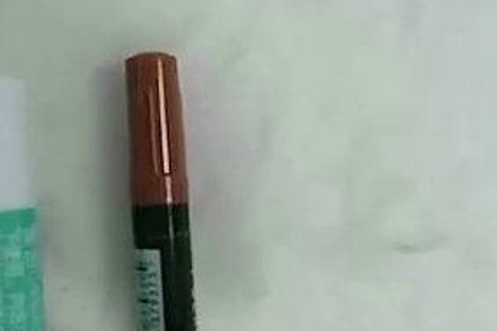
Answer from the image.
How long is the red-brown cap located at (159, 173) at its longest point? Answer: approximately 2.6 centimetres
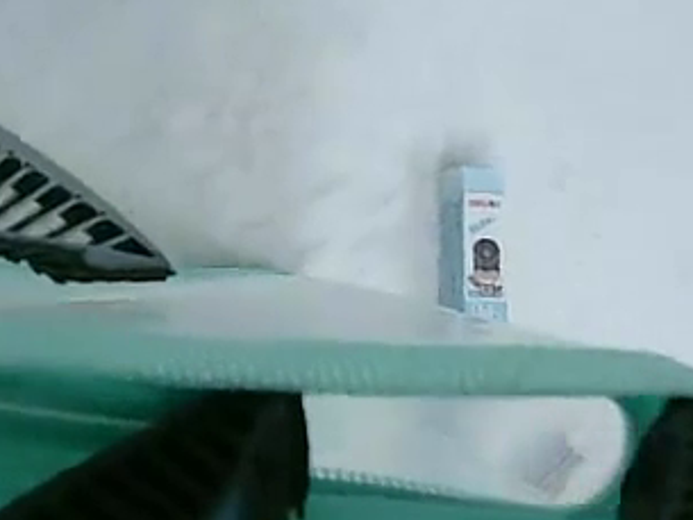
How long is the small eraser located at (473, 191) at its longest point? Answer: approximately 4.3 centimetres
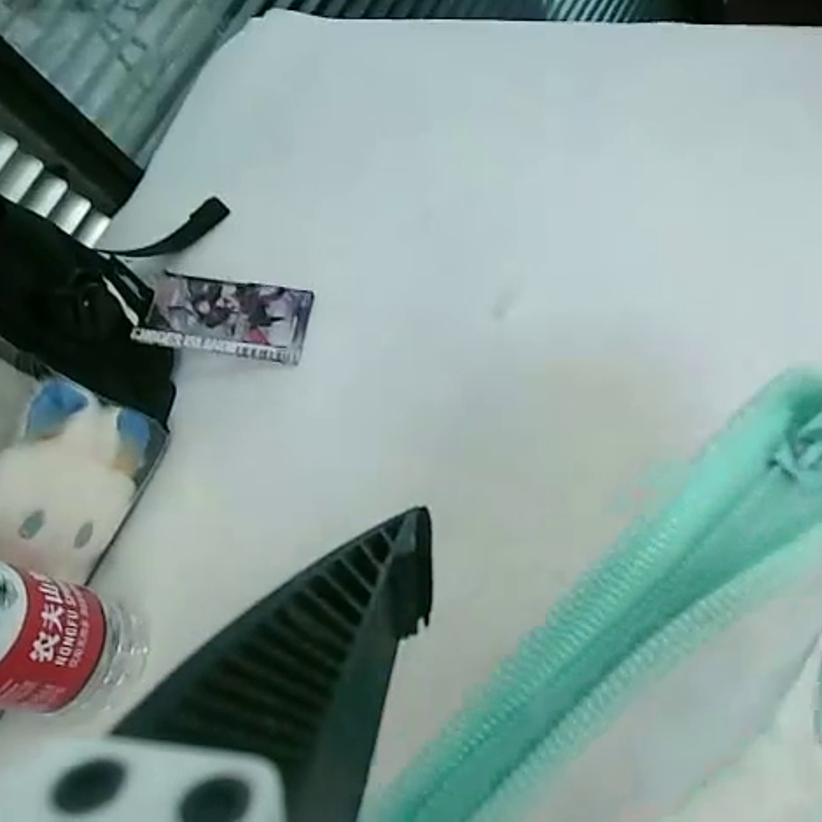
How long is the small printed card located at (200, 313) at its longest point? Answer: approximately 8.9 centimetres
